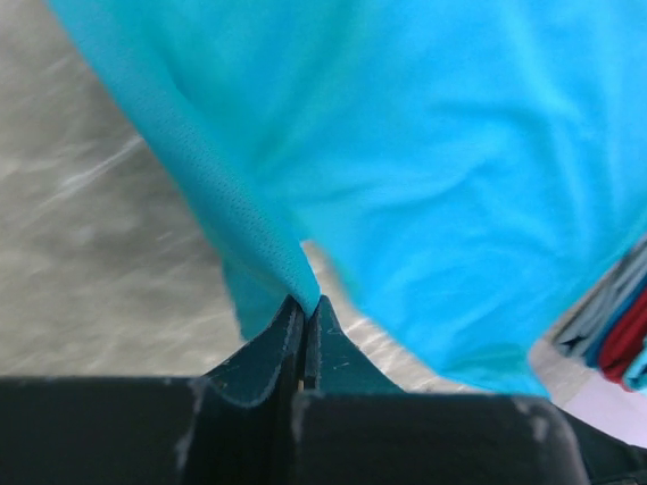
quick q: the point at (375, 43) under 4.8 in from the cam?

No

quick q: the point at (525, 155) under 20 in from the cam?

Yes

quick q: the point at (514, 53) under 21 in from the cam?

Yes

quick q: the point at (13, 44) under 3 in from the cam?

No

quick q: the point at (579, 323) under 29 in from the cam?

Yes

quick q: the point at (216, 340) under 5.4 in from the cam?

No

